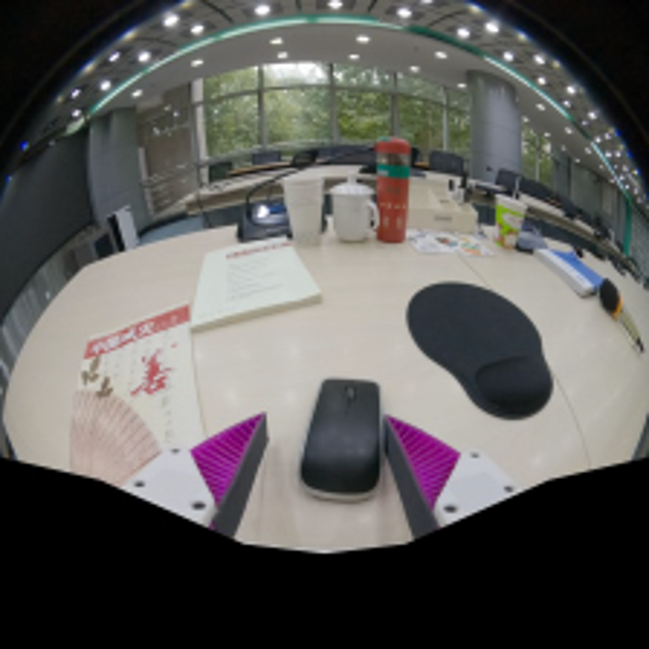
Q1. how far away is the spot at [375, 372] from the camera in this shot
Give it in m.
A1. 0.247 metres.

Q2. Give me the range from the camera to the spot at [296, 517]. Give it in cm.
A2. Its depth is about 14.2 centimetres.

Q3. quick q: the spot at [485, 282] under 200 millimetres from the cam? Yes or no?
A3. no

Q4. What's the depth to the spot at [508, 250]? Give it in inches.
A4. Somewhere near 19.8 inches.

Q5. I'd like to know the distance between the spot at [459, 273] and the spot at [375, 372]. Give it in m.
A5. Just about 0.281 metres.

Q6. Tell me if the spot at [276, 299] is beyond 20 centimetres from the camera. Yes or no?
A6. yes

